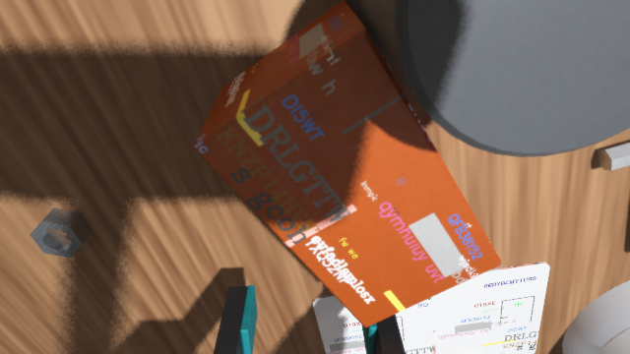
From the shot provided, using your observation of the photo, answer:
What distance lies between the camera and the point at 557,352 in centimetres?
16.9

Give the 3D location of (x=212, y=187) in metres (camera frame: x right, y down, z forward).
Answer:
(-0.031, 0.003, 0.120)

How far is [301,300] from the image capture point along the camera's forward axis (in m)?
0.146

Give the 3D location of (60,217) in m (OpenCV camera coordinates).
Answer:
(-0.076, 0.012, 0.118)

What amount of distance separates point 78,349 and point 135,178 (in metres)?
0.087

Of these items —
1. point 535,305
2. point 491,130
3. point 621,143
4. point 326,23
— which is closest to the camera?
point 491,130

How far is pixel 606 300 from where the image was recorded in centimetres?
14.9

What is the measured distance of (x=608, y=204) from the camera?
0.129 meters

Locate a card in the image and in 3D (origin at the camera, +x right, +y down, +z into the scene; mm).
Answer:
[455, 317], at (54, 54, 153)

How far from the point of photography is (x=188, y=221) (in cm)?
12.6

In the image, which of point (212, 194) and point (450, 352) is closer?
point (212, 194)

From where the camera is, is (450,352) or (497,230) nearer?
(497,230)

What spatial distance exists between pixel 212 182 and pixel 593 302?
0.149 m

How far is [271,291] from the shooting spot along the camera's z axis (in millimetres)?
143

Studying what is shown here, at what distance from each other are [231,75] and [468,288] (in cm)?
11.1

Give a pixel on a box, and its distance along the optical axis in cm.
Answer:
(345,171), 7.6 cm

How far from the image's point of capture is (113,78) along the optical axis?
0.334 feet

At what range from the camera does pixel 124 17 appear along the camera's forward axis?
0.310ft

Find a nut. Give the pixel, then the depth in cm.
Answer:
[58,239], 12.4 cm

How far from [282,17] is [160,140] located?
0.156 feet
